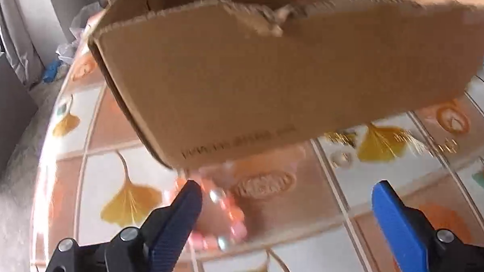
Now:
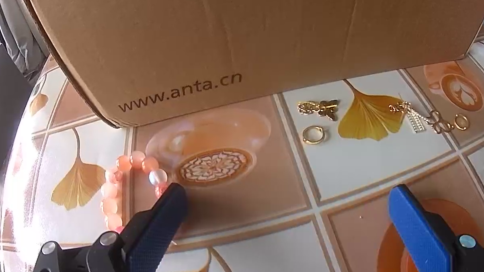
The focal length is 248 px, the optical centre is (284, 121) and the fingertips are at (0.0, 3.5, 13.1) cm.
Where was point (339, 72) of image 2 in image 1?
[367, 118]
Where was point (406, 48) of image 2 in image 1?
[419, 94]
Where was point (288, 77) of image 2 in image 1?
[329, 126]
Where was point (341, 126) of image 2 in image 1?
[360, 152]
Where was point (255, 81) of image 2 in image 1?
[303, 132]
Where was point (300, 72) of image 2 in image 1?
[338, 121]
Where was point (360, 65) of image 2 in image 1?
[383, 112]
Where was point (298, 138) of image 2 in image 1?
[328, 163]
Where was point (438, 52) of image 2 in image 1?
[442, 93]
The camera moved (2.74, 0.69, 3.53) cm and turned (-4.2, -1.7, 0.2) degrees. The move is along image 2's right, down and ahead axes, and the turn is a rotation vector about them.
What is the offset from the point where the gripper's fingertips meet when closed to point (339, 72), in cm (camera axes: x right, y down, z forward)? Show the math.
Match in image 1: (367, 118)
Lens distortion: too large to triangulate
Depth ≈ 15.0 cm
Right of the camera ≈ 3.4 cm
Down from the camera ≈ -3.1 cm
Offset = (right, down, depth) − fingertips = (3.4, -3.1, 15.0) − (0.0, 3.5, 13.1) = (3.4, -6.6, 1.9) cm
Would the fingertips close on that exact spot? no
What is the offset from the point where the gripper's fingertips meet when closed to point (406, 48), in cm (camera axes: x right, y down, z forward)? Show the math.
Match in image 1: (419, 94)
Lens distortion: too large to triangulate
Depth ≈ 14.7 cm
Right of the camera ≈ 8.2 cm
Down from the camera ≈ -4.9 cm
Offset = (right, down, depth) − fingertips = (8.2, -4.9, 14.7) − (0.0, 3.5, 13.1) = (8.2, -8.4, 1.6) cm
Would the fingertips close on that exact spot? no
